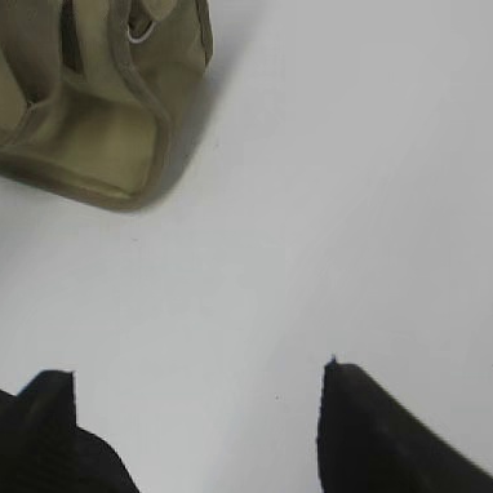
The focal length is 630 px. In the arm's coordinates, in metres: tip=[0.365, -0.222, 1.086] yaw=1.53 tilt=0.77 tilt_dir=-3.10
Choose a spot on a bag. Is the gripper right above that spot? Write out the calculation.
Bag: pixel (36, 90)
Going straight down, the gripper lands at: (230, 484)
Error right in the image ≈ -0.114 m
Error up in the image ≈ 0.235 m
Image right, in the arm's axes = (cos(yaw), sin(yaw)) = (cos(1.53), sin(1.53)) = (0.041, 0.999)
Image up, in the arm's axes = (-sin(yaw), cos(yaw)) = (-0.999, 0.041)
Move = error right × image right + error up × image up = -0.114 × (0.041, 0.999) + 0.235 × (-0.999, 0.041) = (-0.239, -0.104) m
New position = tip + move = (0.365, -0.222) + (-0.239, -0.104) = (0.126, -0.326) m
Distance to move = √((-0.239)² + (-0.104)²) = 0.261 m
Lined up (within 0.02 m)? 0.261 ≥ 0.02, so no
